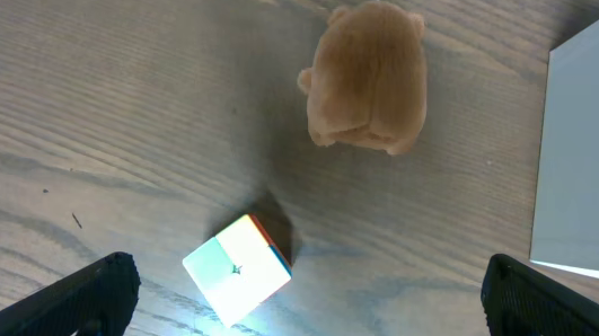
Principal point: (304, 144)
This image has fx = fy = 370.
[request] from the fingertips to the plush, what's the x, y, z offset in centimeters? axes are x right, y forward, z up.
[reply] [3.8, 13.6, 7.1]
